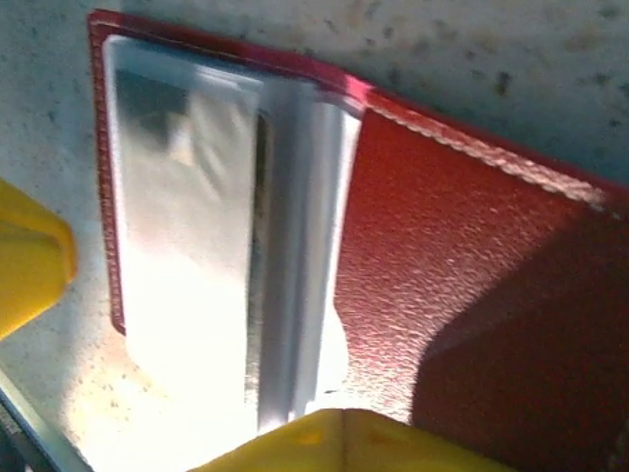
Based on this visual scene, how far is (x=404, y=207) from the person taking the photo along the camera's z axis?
9.1 cm

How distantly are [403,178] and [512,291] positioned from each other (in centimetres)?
2.5

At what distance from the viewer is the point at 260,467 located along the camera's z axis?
7.1 cm

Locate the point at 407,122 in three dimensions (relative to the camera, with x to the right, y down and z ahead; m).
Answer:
(0.015, -0.018, 0.086)

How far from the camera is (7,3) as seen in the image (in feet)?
0.643

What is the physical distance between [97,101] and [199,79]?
6.5 cm

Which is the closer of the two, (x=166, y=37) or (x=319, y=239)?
(x=319, y=239)

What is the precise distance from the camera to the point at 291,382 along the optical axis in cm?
12.3

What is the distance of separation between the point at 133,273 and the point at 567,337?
117 millimetres

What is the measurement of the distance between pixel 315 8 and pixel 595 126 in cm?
5.6

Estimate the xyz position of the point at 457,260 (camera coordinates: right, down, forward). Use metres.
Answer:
(0.023, 0.004, 0.086)

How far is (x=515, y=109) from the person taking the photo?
0.266 ft

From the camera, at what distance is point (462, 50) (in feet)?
0.276

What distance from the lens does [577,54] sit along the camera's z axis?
2.87 inches

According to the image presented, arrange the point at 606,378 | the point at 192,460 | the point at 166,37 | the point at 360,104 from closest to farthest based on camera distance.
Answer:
the point at 606,378 → the point at 360,104 → the point at 166,37 → the point at 192,460

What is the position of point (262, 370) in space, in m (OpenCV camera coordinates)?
(-0.012, 0.030, 0.123)

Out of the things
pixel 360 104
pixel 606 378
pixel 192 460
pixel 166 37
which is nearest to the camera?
pixel 606 378

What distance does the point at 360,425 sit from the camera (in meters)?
0.082

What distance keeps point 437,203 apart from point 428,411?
0.128ft

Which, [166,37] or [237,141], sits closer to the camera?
[237,141]

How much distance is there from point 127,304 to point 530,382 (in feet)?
0.399

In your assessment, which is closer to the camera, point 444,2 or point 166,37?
point 444,2

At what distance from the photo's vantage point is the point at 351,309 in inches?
4.18
